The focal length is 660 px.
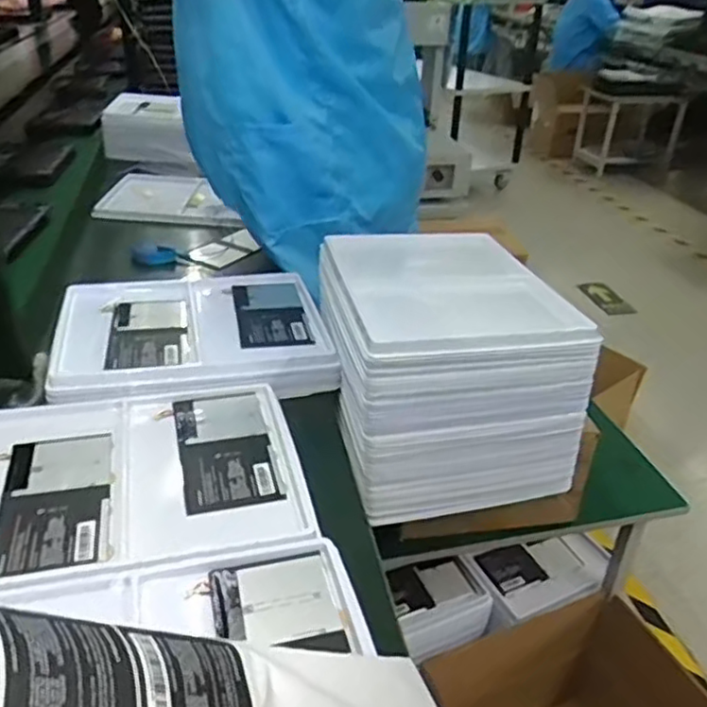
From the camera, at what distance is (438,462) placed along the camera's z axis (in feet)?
2.315

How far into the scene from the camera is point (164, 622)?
18.69 inches

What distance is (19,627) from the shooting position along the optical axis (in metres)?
0.249

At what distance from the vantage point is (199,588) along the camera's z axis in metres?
0.508

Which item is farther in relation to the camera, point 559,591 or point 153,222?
point 153,222

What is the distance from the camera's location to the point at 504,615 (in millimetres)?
1056

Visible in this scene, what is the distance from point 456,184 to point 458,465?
1343mm

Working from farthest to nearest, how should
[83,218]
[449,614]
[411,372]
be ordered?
[83,218], [449,614], [411,372]

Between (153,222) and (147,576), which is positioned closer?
(147,576)

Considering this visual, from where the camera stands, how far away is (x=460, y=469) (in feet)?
2.344

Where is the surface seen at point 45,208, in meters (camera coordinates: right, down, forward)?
(-0.551, -0.260, 1.176)

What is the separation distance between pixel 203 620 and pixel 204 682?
0.177 m

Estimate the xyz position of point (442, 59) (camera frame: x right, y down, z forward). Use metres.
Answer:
(0.265, -0.874, 1.949)

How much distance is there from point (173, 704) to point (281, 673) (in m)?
0.097

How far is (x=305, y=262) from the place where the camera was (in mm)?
1020

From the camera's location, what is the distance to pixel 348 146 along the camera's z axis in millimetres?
1002

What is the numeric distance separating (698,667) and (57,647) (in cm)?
141.0

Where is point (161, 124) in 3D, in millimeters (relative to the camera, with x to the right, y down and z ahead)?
(-426, -508, 1455)

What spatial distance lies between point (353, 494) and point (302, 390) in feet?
0.557

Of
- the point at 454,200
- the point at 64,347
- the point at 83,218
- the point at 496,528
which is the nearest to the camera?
the point at 64,347

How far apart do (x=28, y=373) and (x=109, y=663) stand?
0.561 m

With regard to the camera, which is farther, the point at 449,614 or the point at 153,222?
the point at 153,222

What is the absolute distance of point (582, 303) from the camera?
2496 millimetres
